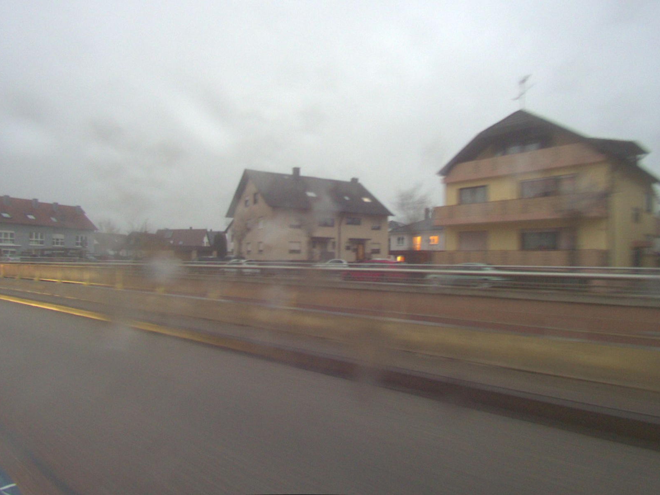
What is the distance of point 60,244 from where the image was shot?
69.3m

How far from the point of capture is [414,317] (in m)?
14.4

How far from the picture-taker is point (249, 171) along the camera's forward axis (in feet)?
154

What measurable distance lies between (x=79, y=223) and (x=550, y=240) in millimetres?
77727

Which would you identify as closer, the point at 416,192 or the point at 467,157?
the point at 416,192

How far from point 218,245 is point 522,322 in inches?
1772

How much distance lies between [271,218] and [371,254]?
44.0ft

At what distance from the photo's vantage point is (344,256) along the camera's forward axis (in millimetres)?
47042

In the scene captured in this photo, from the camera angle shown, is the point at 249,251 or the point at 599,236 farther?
the point at 249,251

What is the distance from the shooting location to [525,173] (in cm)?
2458

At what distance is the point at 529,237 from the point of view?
974 inches

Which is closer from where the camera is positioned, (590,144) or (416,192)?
(416,192)

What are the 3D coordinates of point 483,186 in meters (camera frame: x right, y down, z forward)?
(9.55, -3.70, 26.54)

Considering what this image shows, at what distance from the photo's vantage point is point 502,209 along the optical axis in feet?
78.9

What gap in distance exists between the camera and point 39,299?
12.0 m

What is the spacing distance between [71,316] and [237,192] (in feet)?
133

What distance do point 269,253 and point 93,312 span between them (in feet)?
109

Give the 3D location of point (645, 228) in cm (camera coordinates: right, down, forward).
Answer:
(2004, -116, 2773)

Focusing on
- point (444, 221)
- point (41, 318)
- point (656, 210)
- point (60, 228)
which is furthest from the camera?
point (60, 228)

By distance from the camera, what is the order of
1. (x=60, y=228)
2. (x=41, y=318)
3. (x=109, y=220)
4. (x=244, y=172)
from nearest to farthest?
(x=41, y=318), (x=109, y=220), (x=244, y=172), (x=60, y=228)

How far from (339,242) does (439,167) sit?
20.6 meters

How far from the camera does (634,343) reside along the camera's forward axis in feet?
35.7

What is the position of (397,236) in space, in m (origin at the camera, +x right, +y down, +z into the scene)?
(10.71, -1.74, 66.84)
